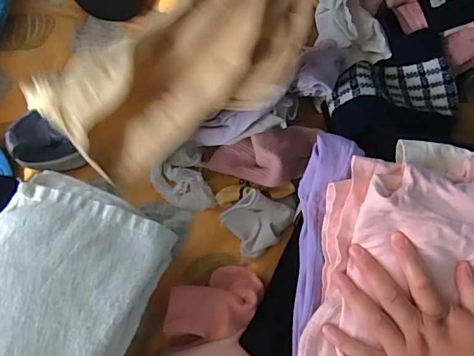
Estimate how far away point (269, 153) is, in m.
0.47
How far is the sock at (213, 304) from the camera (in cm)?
44.2
